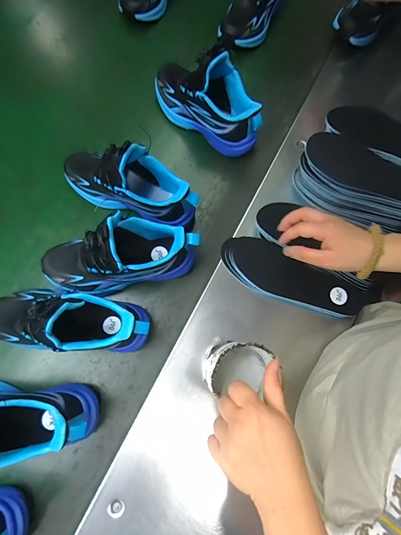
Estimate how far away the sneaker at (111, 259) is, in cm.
42.3
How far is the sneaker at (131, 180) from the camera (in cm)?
47.1
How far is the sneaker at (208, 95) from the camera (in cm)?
51.5
